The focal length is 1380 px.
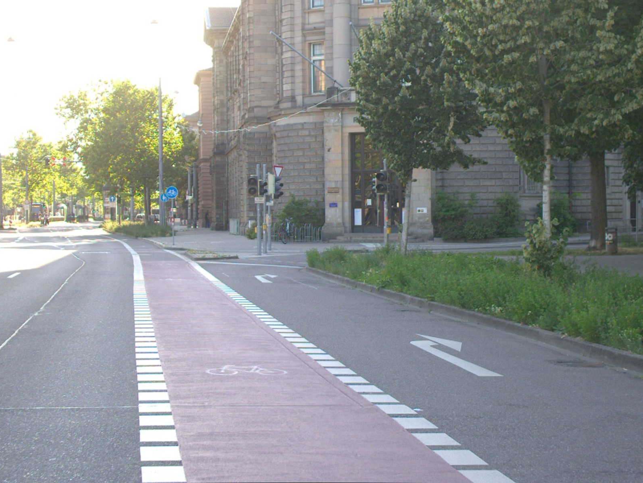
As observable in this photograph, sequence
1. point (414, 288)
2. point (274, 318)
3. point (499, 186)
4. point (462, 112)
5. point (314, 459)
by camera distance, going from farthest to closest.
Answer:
point (499, 186) > point (462, 112) > point (414, 288) > point (274, 318) > point (314, 459)

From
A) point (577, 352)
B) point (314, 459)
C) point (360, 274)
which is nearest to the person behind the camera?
point (314, 459)

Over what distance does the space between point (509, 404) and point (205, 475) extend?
4.07 meters

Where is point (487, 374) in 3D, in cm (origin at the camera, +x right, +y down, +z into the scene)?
(163, 130, 1360)

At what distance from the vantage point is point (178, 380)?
41.1 ft

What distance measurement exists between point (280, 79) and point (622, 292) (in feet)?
205

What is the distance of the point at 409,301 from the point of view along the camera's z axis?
84.4ft

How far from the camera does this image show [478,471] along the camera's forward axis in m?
8.37

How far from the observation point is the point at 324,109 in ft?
235

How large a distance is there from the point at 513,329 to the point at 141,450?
36.7ft

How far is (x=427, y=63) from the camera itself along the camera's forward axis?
37677mm

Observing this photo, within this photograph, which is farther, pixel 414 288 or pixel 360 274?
pixel 360 274

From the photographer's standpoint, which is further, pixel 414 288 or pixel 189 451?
pixel 414 288

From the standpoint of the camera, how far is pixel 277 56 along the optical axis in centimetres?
7907

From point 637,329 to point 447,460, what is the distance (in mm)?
7495

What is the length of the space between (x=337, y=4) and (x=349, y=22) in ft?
5.06

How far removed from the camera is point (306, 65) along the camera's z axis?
239ft

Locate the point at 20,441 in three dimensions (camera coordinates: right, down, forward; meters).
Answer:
(-1.99, 1.31, 9.09)

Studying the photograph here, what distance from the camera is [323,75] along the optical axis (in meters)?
72.6

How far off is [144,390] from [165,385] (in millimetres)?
399

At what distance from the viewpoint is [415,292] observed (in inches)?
1031

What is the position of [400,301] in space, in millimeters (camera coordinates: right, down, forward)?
(1472, 1103, 25637)

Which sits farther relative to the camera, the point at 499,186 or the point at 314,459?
the point at 499,186
